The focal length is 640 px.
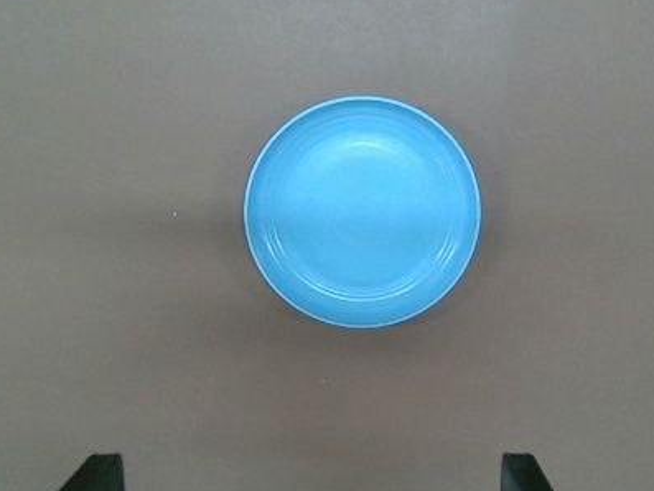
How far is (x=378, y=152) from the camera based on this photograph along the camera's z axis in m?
0.540

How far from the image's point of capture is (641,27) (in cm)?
51.7

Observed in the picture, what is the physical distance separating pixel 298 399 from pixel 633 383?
315mm

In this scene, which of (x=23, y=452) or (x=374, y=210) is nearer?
(x=374, y=210)

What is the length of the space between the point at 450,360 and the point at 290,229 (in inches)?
7.54

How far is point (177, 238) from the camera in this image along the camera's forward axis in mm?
568

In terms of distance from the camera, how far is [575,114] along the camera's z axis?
1.756ft

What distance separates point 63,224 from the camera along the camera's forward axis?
1.861 ft

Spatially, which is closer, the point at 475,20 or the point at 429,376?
the point at 475,20

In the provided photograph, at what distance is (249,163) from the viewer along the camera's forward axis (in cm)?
55.1

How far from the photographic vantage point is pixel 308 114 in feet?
1.692

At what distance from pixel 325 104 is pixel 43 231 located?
0.273 metres

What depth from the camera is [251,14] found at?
0.521m

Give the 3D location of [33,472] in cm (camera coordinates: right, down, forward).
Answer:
(-28.0, 21.6, 62.5)

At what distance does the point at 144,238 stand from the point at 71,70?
15.3cm

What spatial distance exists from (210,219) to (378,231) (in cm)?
14.7

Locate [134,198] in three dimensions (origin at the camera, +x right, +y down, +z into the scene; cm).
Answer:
(-16.7, -4.1, 56.0)

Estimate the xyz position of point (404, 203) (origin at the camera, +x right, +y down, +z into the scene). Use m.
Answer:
(0.067, -0.036, 0.550)

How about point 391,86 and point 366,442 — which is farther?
point 366,442

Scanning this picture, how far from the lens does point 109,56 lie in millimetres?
533

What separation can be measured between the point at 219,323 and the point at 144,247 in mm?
95
